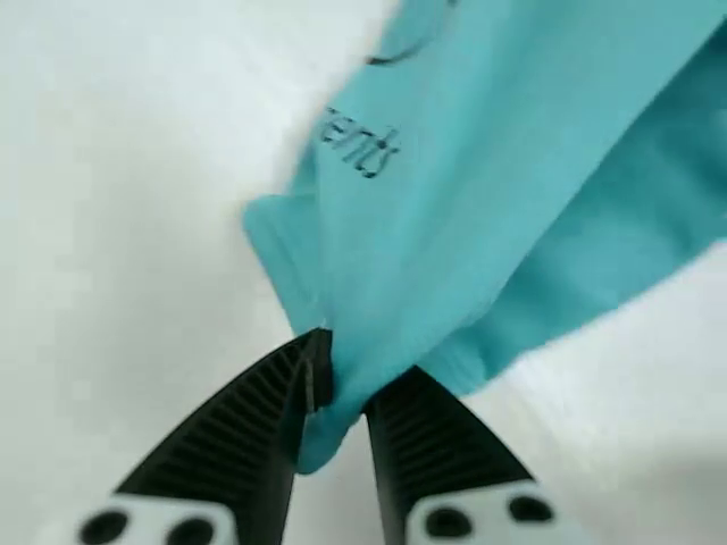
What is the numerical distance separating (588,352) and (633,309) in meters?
0.025

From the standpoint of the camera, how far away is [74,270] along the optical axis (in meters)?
0.297

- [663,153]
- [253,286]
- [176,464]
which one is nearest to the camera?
[176,464]

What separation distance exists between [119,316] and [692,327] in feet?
0.932

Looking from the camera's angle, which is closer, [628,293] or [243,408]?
[243,408]

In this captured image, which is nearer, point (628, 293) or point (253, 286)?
point (628, 293)

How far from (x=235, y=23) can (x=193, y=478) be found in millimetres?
209

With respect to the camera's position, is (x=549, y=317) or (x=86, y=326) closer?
(x=549, y=317)

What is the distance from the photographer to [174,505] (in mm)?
75

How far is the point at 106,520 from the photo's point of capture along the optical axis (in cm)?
7.4

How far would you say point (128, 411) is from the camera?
0.311 meters

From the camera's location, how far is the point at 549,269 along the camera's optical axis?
201 mm

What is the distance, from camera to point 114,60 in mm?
256

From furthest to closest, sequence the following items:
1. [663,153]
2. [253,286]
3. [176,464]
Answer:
[253,286] > [663,153] > [176,464]

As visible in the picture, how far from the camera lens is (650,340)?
0.681 feet

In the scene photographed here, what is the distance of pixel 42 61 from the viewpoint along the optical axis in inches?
10.59

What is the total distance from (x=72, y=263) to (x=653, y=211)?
295 millimetres

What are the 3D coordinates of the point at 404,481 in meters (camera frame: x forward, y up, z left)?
(0.086, -0.035, -0.007)

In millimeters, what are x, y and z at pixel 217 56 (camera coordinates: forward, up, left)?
(238, 100, 67)

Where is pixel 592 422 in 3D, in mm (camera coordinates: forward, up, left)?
(224, -65, -99)

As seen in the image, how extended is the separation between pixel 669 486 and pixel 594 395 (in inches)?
2.00

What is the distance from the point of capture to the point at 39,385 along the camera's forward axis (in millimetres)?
331

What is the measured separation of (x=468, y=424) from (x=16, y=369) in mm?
344
